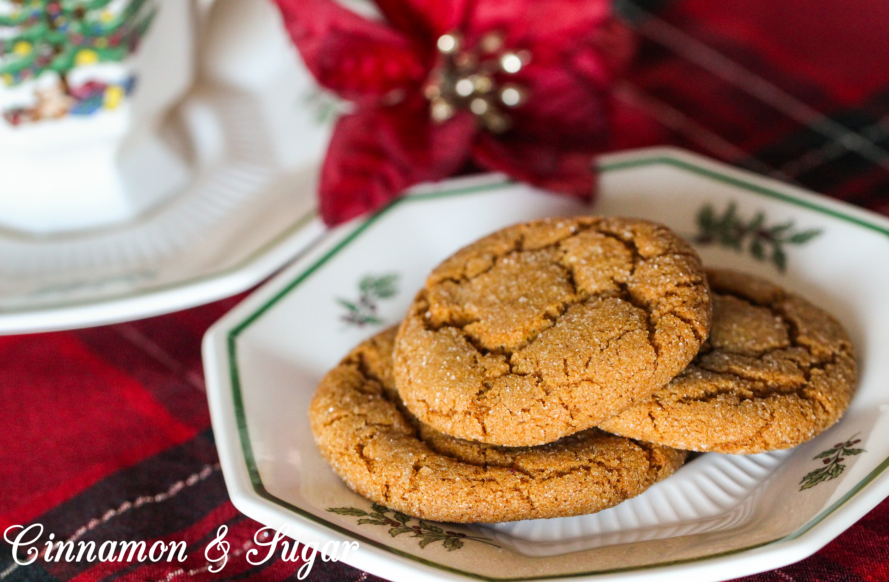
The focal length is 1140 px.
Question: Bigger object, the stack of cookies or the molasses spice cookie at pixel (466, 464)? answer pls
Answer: stack of cookies

